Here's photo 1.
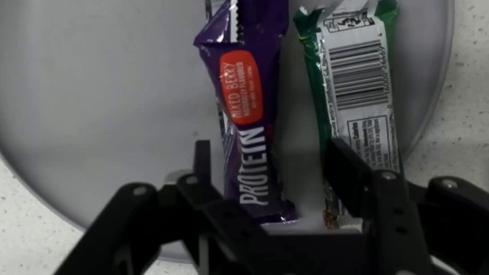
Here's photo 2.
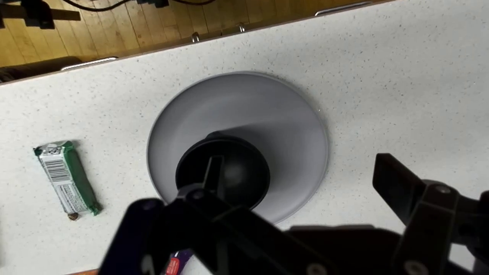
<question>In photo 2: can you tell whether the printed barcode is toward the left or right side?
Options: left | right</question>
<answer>left</answer>
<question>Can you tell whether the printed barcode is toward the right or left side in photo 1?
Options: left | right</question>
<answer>right</answer>
